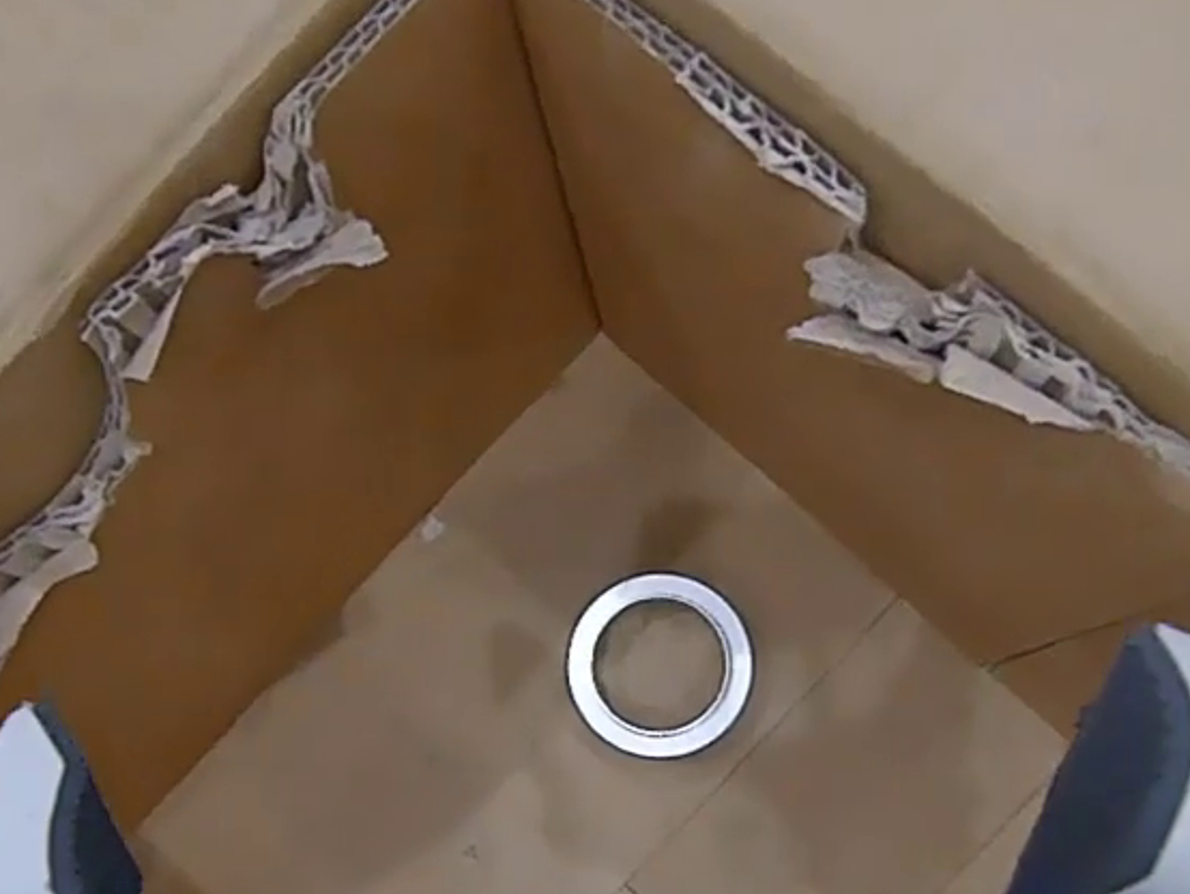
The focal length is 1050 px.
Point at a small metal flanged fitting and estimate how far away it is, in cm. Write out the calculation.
Position in the image: (692, 596)
Endpoints: (568, 666), (752, 666)
Size in the image = 752 − 568 = 184 px
Real size ≈ 5.1 cm
Depth = focal length × real size ÷ size in the image = 1050 × 5.1 ÷ 184 = 29.1 cm
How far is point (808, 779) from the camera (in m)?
0.290
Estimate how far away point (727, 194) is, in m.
0.176
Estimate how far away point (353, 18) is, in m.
0.155
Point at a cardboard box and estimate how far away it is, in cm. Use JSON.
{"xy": [1094, 44], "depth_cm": 13.2}
